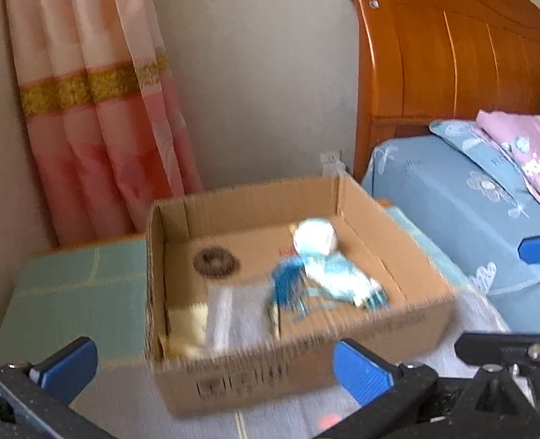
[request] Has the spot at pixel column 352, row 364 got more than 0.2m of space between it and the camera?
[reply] No
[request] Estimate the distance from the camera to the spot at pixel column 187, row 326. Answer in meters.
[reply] 0.324m
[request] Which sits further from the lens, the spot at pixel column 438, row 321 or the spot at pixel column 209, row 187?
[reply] The spot at pixel column 209, row 187
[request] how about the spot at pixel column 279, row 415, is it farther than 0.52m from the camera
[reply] No
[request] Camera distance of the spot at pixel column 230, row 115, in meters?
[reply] 1.123m
